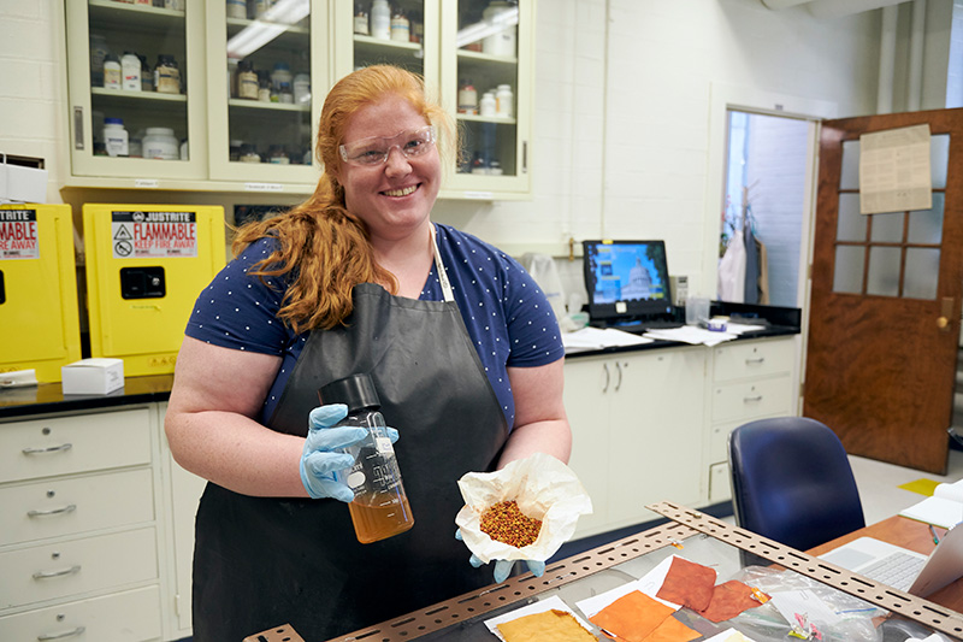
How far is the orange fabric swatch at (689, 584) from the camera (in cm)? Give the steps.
Edge pixels: (665, 575), (713, 593)
Real size: about 7.8 cm
Apparent size = sqrt((713 - 665)^2 + (593 - 575)^2) = 51 px
Focal length: about 710 px
Depth = focal length * real size / apparent size = 710 * 7.8 / 51 = 108.6 cm
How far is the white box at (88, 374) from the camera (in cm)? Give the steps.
Edge pixels: (61, 376), (124, 377)
Real size: about 19.0 cm
Apparent size = sqrt((124 - 61)^2 + (377 - 376)^2) = 63 px
Depth = focal length * real size / apparent size = 710 * 19.0 / 63 = 214.1 cm
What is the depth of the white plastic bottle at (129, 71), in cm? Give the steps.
Edge pixels: (130, 52), (131, 91)
Real size: about 13.0 cm
Apparent size = sqrt((131 - 130)^2 + (91 - 52)^2) = 39 px
Depth = focal length * real size / apparent size = 710 * 13.0 / 39 = 236.7 cm
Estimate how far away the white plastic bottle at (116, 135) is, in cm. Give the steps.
Edge pixels: (115, 117), (116, 156)
Real size: about 13.1 cm
Apparent size = sqrt((116 - 115)^2 + (156 - 117)^2) = 39 px
Depth = focal length * real size / apparent size = 710 * 13.1 / 39 = 238.5 cm
